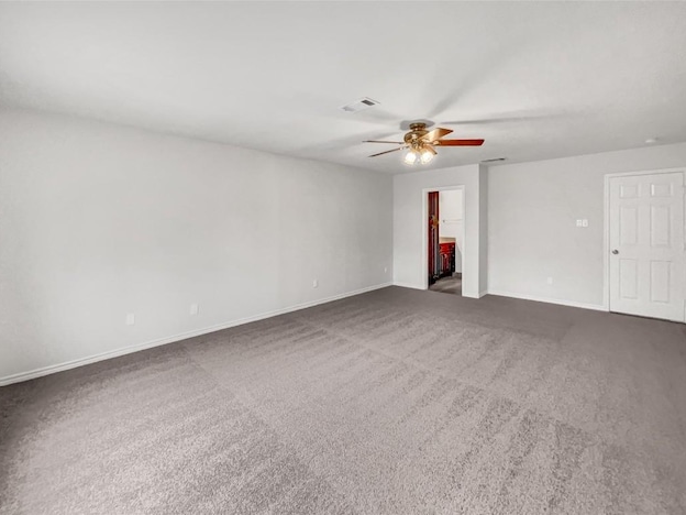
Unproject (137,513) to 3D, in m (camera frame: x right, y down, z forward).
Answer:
(-1.00, 1.25, 1.54)

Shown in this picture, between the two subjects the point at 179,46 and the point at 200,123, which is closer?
the point at 179,46

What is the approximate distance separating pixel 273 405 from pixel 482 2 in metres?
2.87

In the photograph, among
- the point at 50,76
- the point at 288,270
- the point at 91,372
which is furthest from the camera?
the point at 288,270

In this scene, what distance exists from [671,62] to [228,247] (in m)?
4.54

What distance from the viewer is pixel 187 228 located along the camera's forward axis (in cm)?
393

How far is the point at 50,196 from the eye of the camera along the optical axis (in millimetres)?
3034

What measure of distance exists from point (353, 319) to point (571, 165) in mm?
4277

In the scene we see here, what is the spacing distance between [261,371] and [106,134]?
294 centimetres

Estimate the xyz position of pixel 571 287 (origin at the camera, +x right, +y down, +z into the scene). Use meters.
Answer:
(3.77, 0.50, 5.18)

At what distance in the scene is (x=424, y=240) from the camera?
6551mm

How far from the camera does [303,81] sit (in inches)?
94.9

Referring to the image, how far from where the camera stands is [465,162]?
5.43m

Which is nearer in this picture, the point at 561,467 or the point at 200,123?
the point at 561,467

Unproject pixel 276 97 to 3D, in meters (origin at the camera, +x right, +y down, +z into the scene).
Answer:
(-0.57, -1.37, 2.70)

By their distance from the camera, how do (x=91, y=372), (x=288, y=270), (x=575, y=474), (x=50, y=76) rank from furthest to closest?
(x=288, y=270), (x=91, y=372), (x=50, y=76), (x=575, y=474)

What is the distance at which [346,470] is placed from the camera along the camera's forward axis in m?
1.79

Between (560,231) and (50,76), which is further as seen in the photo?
(560,231)

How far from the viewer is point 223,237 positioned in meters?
4.27

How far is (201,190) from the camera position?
4.04 meters

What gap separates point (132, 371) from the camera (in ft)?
10.2

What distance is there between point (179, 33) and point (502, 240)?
18.9 feet

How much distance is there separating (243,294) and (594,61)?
434 cm
